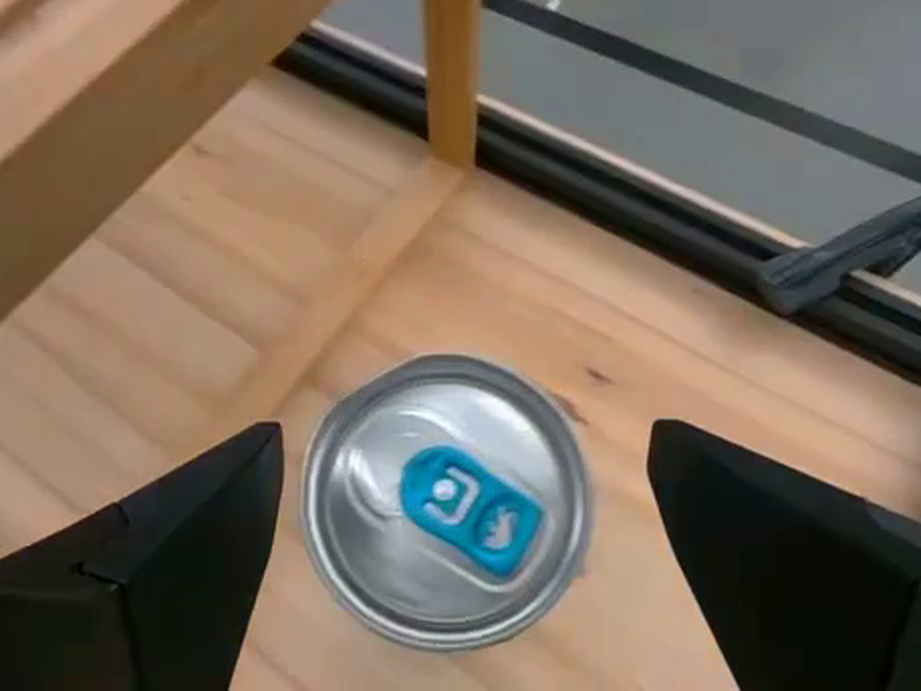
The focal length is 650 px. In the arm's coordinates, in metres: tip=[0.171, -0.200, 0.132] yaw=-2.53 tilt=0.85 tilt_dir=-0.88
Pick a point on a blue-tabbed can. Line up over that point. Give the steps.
Blue-tabbed can: at (448, 500)
Going straight down, the gripper lands at: (472, 547)
Error right in the image ≈ -0.007 m
Error up in the image ≈ 0.014 m
Image right, in the arm's axes = (cos(yaw), sin(yaw)) = (cos(-2.53), sin(-2.53)) = (-0.819, -0.574)
Image up, in the arm's axes = (-sin(yaw), cos(yaw)) = (0.574, -0.819)
Move = error right × image right + error up × image up = -0.007 × (-0.819, -0.574) + 0.014 × (0.574, -0.819) = (0.014, -0.007) m
Target = tip + move = (0.171, -0.200) + (0.014, -0.007) = (0.185, -0.207) m
Distance to move = √(0.014² + (-0.007)²) = 0.016 m
Already lined up (within 0.02 m)? 0.016 < 0.02, so yes
